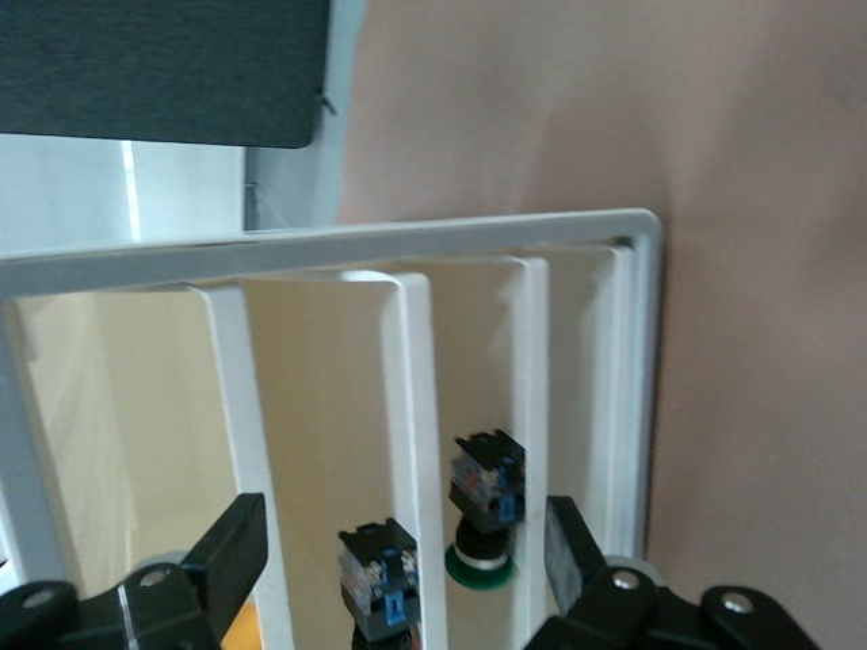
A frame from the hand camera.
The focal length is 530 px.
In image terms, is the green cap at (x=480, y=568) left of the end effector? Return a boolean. false
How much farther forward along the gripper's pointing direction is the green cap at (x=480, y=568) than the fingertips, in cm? 10.5 cm
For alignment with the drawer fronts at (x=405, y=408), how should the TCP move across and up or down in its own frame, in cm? left: 0.3 cm / up: 2.6 cm
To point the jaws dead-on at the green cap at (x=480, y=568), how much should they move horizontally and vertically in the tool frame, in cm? right: 3.2 cm / down: 7.2 cm
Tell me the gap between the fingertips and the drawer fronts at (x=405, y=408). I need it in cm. 6.0 cm
